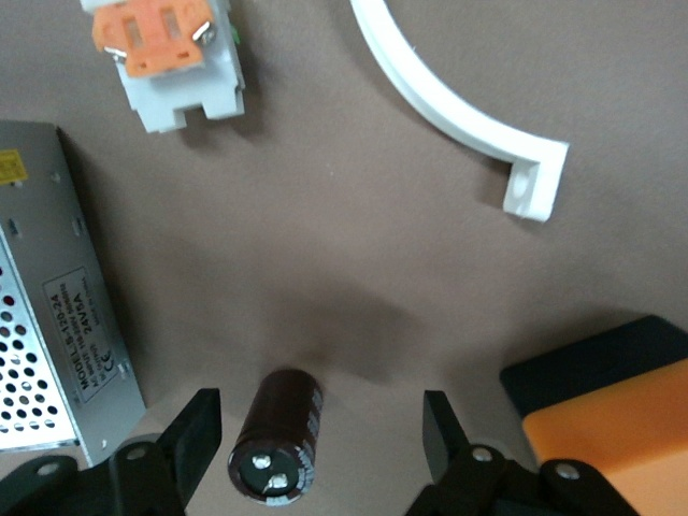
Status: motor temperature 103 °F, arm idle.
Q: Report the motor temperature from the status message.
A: 103 °F
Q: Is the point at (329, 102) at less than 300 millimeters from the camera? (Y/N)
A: Y.
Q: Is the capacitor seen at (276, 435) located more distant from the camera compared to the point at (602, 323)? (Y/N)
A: N.
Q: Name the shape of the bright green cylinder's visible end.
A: The cylinder is dark brown, not green; its end is round.
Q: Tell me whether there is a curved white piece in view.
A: Yes, a curved white piece is in view.
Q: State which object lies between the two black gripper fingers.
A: The capacitor
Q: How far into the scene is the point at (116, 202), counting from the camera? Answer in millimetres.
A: 163 millimeters.
